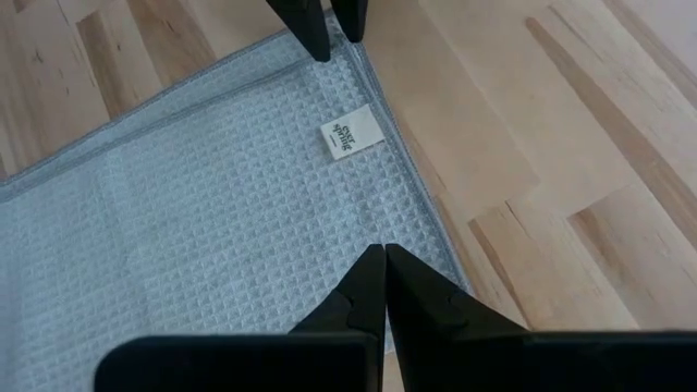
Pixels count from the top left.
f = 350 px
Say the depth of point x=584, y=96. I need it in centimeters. ~20.0 centimeters
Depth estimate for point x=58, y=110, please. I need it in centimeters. ~26.1 centimeters
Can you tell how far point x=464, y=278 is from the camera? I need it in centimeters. ~18.5 centimeters
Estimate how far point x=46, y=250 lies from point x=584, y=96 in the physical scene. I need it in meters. ~0.354 meters
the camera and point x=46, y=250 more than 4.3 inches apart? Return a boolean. true
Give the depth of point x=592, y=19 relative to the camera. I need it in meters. ~0.209 meters
